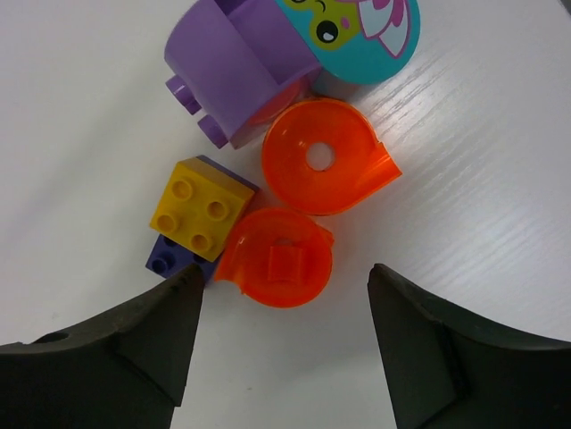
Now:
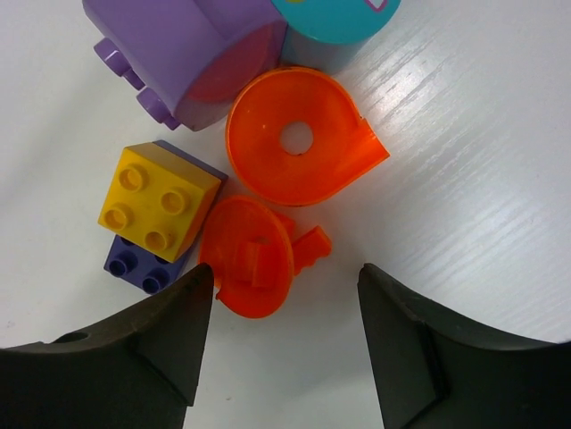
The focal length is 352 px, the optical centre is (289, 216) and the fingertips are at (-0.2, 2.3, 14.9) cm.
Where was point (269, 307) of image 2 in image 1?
[294, 301]
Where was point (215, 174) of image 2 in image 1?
[250, 186]
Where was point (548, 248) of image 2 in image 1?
[540, 256]
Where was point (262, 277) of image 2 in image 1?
[288, 274]
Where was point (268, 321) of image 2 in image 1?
[289, 313]
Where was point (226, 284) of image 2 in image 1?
[253, 281]
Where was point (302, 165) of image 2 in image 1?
[324, 180]
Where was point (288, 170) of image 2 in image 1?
[313, 183]
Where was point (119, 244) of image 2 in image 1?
[162, 244]
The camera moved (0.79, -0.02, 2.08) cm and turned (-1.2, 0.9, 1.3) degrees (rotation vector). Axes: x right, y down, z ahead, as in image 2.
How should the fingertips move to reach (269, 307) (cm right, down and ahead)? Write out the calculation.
Same point in image 1: (294, 301)
Lens distortion: small
Corrected for the turn = (294, 301) rotated by (1.2, -0.9, -1.3) degrees = (290, 293)
Disparity in x = 290 - 269 = 21 px
Pixels from centre = 290 - 289 = 1 px
Depth = (focal length · move right - pixels from centre · move ahead) / disparity = (352 · 0.79 - 1 · 2.08) / 21 = (278.08 - 2.08) / 21 = 276 / 21 = 13.1 cm
Right of the camera = (x - centre x) · depth / focal length = (269 - 289) · 13.1 / 352 = -0.7 cm
Down from the camera = (y - centre y) · depth / focal length = (307 - 216) · 13.1 / 352 = 3.4 cm
Offset = (right, down, depth) - fingertips = (-0.7, 3.4, 13.1) - (-0.2, 2.3, 14.9) = (-0.5, 1.1, -1.8) cm
Between the fingers? yes
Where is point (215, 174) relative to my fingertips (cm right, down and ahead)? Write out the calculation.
Same point in image 1: (250, 186)
Lens distortion: small
Corrected for the turn = (250, 186) rotated by (1.2, -0.9, -1.3) degrees = (244, 179)
Disparity in x = 244 - 215 = 29 px
Pixels from centre = 244 - 289 = -45 px
Depth = (focal length · move right - pixels from centre · move ahead) / disparity = (352 · 0.79 - (-45) · 2.08) / 29 = (278.08 - (-93.6)) / 29 = 371.68 / 29 = 12.8 cm
Right of the camera = (x - centre x) · depth / focal length = (215 - 289) · 12.8 / 352 = -2.7 cm
Down from the camera = (y - centre y) · depth / focal length = (174 - 216) · 12.8 / 352 = -1.5 cm
Offset = (right, down, depth) - fingertips = (-2.7, -1.5, 12.8) - (-0.2, 2.3, 14.9) = (-2.5, -3.8, -2.1) cm
Between the fingers? no
